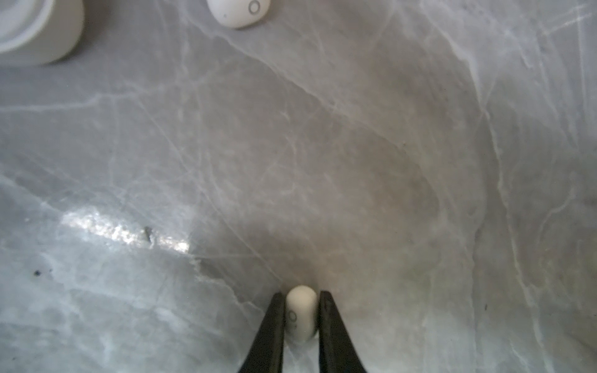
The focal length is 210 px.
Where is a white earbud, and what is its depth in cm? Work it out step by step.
Pixel: (235, 13)
Endpoints: (212, 14), (265, 14)
Apparent size = 265 - 212 = 53 px
Real size ≈ 1.8 cm
Distance from the camera = focal length × real size / apparent size = 210 × 1.8 / 53 = 7.1 cm
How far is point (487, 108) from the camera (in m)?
0.110
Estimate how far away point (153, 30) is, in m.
0.074
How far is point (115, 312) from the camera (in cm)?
8.3
